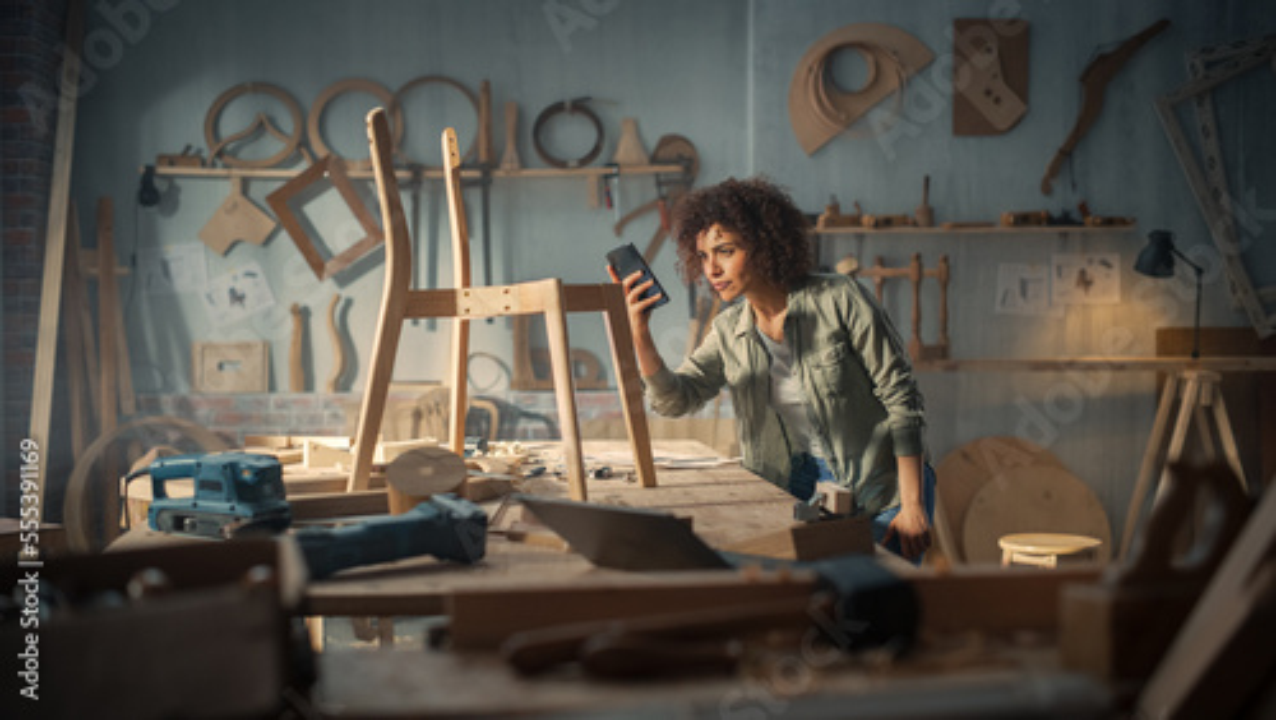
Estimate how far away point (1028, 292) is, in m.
5.406
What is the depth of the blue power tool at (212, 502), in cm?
183.2
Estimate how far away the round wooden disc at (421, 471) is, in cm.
195.7
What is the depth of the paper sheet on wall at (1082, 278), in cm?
538.7
